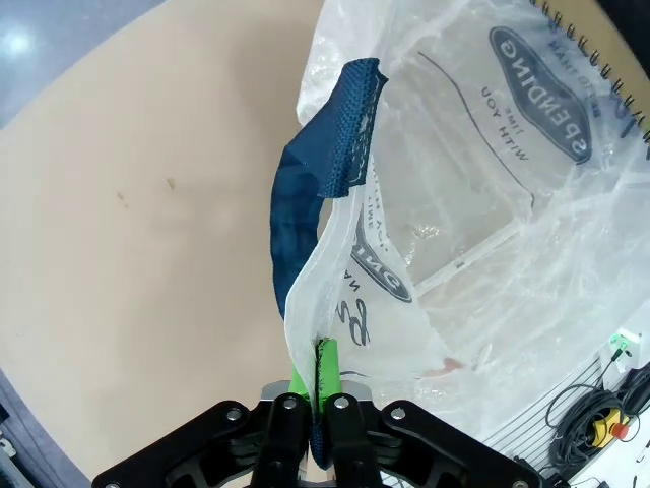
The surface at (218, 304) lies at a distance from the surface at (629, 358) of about 77.5 centimeters.
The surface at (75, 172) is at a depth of 32.2 centimeters.
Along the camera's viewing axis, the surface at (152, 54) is 31.9 centimeters out.
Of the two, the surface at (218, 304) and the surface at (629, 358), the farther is the surface at (629, 358).
